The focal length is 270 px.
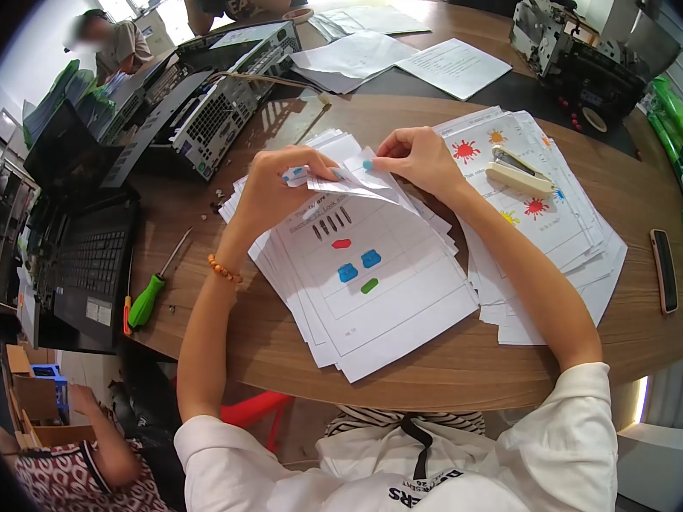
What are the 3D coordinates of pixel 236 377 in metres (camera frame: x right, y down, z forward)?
(-0.124, 0.140, 0.265)

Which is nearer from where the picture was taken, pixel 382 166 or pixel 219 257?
pixel 219 257

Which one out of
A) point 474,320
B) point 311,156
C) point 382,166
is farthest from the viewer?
point 382,166

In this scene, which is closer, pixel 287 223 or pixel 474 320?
pixel 474 320

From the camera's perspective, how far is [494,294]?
0.247 metres

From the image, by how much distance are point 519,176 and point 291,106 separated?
0.351 metres

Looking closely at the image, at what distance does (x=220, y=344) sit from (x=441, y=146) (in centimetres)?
30.6

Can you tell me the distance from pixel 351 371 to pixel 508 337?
17.1 cm

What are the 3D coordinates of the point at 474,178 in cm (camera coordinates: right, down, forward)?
(15.8, -9.4, 27.8)

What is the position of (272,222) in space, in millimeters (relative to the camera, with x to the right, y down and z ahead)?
(-65, -32, 244)

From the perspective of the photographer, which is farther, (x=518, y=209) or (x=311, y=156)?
(x=518, y=209)

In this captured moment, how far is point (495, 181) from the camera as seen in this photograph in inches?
10.70

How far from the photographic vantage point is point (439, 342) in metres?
0.242

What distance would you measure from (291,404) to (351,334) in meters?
0.870

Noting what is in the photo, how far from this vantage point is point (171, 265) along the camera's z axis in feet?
1.045

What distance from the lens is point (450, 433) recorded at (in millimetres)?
353

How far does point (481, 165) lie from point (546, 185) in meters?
0.088

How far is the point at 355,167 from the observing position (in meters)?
0.304

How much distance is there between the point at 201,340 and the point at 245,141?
11.72 inches

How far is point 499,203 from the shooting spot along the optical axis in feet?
0.861

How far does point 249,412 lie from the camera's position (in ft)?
2.071

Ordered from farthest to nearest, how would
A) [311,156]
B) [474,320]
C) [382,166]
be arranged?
[382,166] > [474,320] > [311,156]

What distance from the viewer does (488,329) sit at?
240mm
